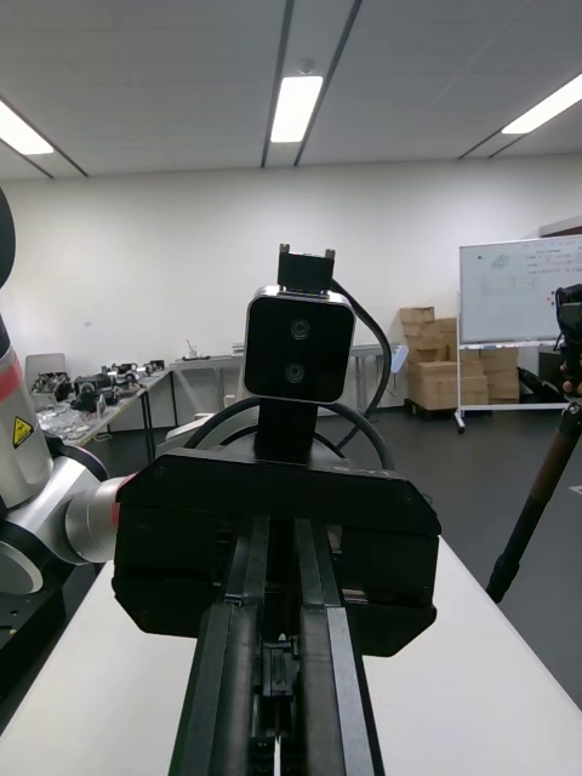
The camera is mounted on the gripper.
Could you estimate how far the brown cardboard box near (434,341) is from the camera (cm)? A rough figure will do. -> around 477 cm
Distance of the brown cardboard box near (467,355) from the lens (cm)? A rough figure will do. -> around 459 cm
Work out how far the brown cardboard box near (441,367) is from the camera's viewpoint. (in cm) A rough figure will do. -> around 460 cm
